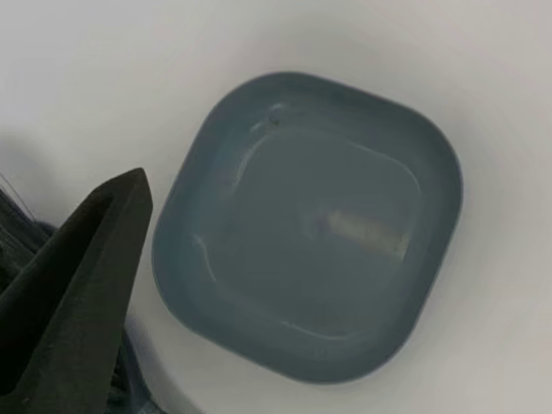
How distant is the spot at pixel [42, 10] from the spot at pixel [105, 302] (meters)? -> around 0.362m
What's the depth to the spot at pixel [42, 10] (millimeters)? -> around 416mm
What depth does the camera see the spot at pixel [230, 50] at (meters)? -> around 0.368m
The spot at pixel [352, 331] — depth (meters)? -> around 0.301m
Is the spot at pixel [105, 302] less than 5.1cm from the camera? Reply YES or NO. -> NO
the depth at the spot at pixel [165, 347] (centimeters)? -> around 33.4cm
